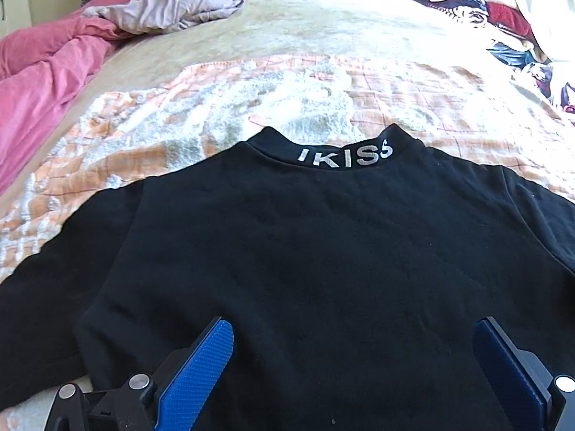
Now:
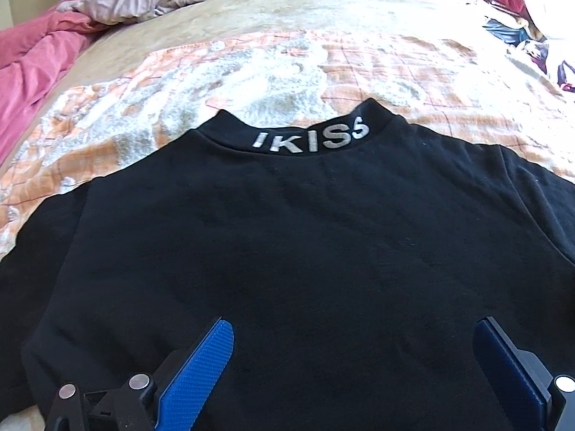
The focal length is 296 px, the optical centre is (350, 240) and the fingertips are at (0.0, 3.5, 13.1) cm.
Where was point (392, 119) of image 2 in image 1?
[412, 143]
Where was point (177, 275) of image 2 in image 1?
[236, 262]
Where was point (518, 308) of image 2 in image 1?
[515, 297]
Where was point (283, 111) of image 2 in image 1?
[318, 131]
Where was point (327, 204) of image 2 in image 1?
[362, 209]
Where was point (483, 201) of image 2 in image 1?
[487, 212]
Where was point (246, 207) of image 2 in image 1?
[294, 209]
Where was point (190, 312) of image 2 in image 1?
[248, 293]
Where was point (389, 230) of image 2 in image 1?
[411, 232]
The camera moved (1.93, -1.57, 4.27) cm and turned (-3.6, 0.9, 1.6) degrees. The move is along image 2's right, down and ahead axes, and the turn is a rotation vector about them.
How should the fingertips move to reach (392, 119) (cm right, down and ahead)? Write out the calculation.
In image 1: (412, 143)
Lens distortion: too large to triangulate
Estimated depth ≈ 23.2 cm
Right of the camera ≈ 3.5 cm
Down from the camera ≈ -10.1 cm
From the fingertips = (right, down, depth) − fingertips = (3.5, -10.1, 23.2) − (0.0, 3.5, 13.1) = (3.5, -13.6, 10.1) cm
Would the fingertips close on that exact spot? no
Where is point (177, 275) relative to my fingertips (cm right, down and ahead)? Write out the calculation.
In image 1: (236, 262)
Lens distortion: too large to triangulate
Estimated depth ≈ 14.8 cm
Right of the camera ≈ -10.0 cm
Down from the camera ≈ 2.0 cm
From the fingertips = (right, down, depth) − fingertips = (-10.0, 2.0, 14.8) − (0.0, 3.5, 13.1) = (-10.0, -1.5, 1.7) cm
Would the fingertips close on that exact spot? no
